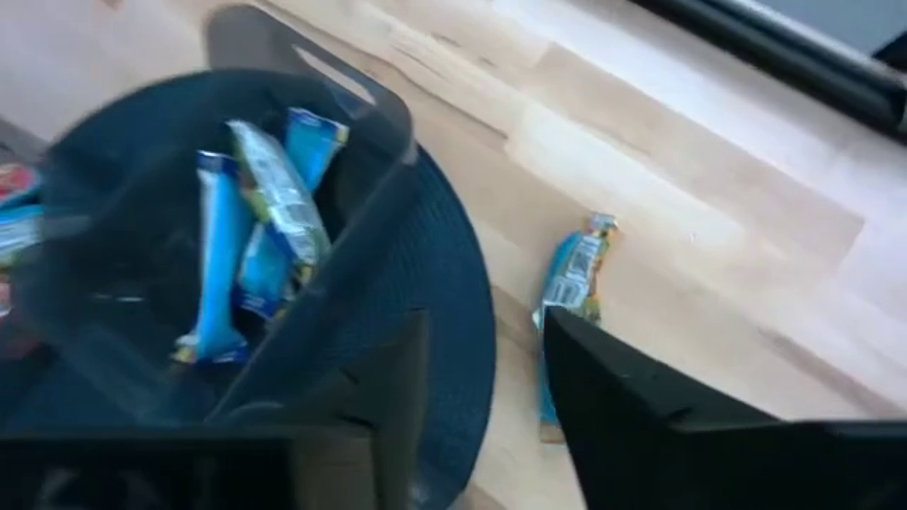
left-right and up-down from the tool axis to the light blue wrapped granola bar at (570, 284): Right: 6cm, then down: 5cm
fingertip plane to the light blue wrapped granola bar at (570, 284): 14cm
